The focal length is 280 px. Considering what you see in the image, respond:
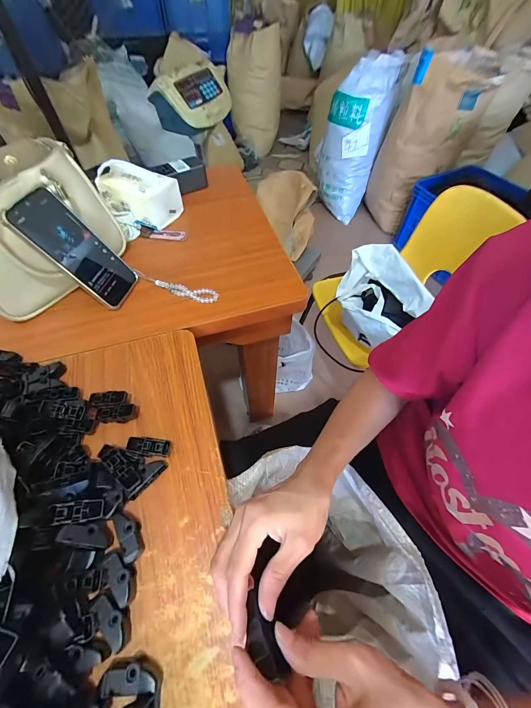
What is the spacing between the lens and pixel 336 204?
1.483 metres

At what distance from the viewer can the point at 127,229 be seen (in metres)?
0.548

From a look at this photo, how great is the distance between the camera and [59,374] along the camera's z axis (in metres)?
0.375

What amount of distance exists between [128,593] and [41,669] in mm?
66

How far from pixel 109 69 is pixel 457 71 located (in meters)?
1.487

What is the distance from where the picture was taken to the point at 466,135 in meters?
1.121

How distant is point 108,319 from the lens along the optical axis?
43.6 centimetres

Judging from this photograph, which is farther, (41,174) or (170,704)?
(41,174)

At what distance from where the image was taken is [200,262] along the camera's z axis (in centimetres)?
51.7

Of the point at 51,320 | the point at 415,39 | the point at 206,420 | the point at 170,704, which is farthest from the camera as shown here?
the point at 415,39

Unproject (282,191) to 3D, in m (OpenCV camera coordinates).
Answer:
(0.073, -0.710, 1.230)

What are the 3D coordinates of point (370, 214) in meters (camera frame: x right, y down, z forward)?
(0.544, -0.725, 1.469)

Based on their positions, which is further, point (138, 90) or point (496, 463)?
point (138, 90)

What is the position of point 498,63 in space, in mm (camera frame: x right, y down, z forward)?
(843, -1054, 1022)

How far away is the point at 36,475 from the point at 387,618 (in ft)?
1.399

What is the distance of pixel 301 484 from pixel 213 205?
1.912ft

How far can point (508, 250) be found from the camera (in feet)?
0.721

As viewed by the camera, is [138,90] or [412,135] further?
[138,90]

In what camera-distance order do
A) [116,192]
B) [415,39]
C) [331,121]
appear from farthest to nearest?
[415,39], [331,121], [116,192]

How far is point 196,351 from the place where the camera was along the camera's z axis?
1.327ft

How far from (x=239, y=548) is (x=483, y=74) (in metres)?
1.599

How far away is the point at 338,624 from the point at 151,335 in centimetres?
49.1

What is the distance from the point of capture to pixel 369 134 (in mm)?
1242
